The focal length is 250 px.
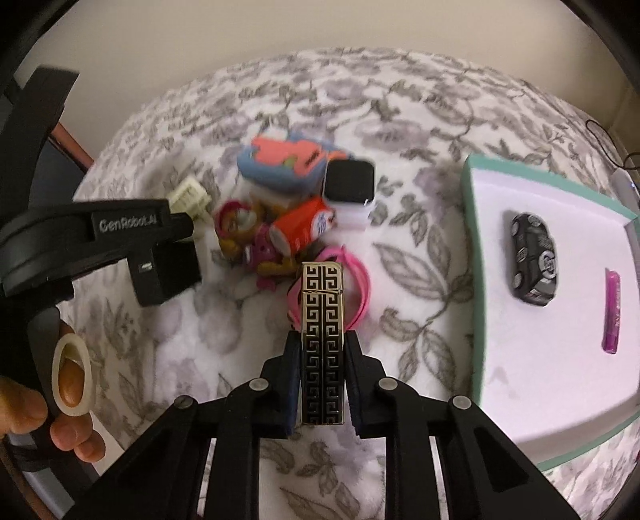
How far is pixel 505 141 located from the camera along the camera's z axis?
17.9 centimetres

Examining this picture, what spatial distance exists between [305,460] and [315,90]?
1.292 feet

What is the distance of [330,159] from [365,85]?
20.2 centimetres

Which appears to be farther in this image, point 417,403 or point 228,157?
point 228,157

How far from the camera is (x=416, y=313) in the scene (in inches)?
6.01

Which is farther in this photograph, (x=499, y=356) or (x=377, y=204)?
(x=377, y=204)

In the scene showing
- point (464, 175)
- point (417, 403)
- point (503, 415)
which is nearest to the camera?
point (417, 403)

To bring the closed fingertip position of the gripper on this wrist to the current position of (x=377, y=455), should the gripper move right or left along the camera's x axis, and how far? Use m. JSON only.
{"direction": "right", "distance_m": 0.037}

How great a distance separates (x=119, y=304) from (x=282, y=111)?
302 millimetres

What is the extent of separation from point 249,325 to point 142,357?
0.127 m

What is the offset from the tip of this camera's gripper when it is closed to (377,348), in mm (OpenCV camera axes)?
(37, 11, 21)

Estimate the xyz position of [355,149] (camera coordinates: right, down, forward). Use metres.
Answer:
(0.035, -0.118, 0.209)

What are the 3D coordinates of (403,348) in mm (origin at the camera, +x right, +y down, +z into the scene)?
(55, 47, 147)

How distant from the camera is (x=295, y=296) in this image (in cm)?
15.6

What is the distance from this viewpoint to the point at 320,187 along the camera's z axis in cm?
15.9

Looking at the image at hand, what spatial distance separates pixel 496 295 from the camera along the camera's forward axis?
0.140 m

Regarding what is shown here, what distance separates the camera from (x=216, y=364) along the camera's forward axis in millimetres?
168

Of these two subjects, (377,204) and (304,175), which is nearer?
(304,175)

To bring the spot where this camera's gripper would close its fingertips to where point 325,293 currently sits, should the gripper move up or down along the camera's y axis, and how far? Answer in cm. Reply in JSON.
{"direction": "up", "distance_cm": 2.8}

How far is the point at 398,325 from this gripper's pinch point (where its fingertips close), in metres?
0.056

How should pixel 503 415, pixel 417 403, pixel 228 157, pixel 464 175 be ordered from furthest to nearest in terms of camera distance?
1. pixel 228 157
2. pixel 464 175
3. pixel 503 415
4. pixel 417 403

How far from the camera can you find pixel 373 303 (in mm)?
161

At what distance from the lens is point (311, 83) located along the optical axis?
0.270 m

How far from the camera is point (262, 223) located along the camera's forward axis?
0.569ft

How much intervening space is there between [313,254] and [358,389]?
4.65 inches

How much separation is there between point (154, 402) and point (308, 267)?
0.638 ft

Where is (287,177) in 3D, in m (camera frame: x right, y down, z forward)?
(-0.021, -0.066, 0.155)
